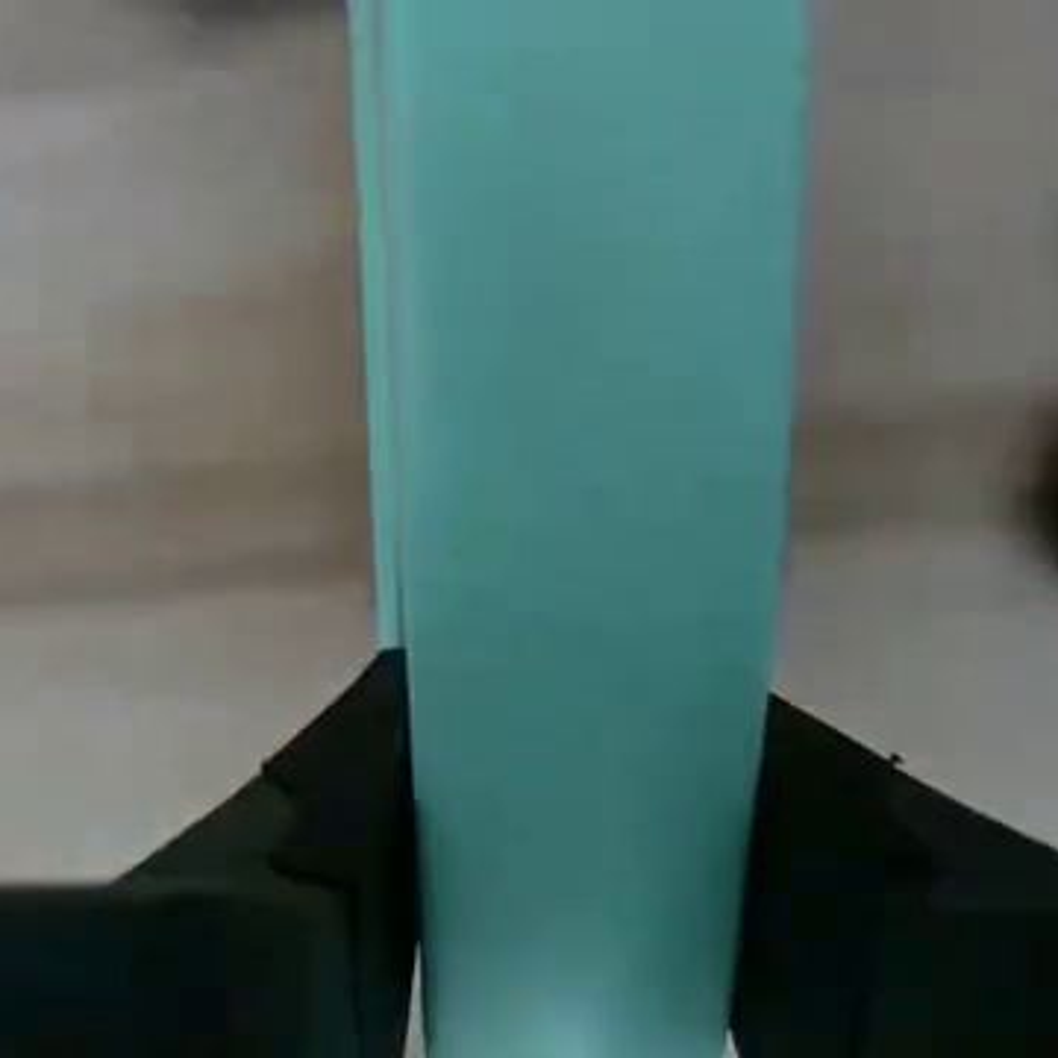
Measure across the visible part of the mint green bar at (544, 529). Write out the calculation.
Actual span: about 3.0 cm
Edges: (398, 529), (783, 529)
Apparent span = 783 - 398 = 385 px
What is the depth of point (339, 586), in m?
0.144
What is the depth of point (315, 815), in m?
0.067
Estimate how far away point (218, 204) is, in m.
0.122
